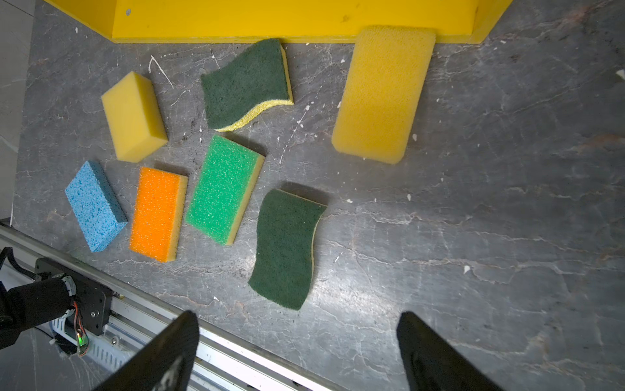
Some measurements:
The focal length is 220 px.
Query: To stretch a string straight from the camera to one object, which needs the shorter string, the orange sponge at (157,220) or the yellow sponge at (391,57)?
Result: the yellow sponge
Query: From the camera's view, to catch the bright green sponge at (231,168) before it topples sideways into the yellow sponge at (391,57), put the support on its left or right side?
Result: right
Query: If things can only be pushed leftward in the camera's view, which of the light blue foam sponge at (90,194) or the bright green sponge at (231,168) should be pushed to widen the gap between them?
Result: the light blue foam sponge
Query: If someone wrongly assumed the yellow sponge at (391,57) and the light blue foam sponge at (90,194) were equally far from the camera, would they underestimate or overestimate how big the yellow sponge at (391,57) is compared with the light blue foam sponge at (90,194)?
Result: overestimate
Query: Turn this photo 90° to the right: does the orange sponge at (157,220) end up below or above the yellow sponge at (391,57)?
Result: above
Query: In a y-up frame laid over the photo, is the y component of the offset vector from the light blue foam sponge at (90,194) toward the yellow sponge at (391,57) positive or negative?
Result: positive
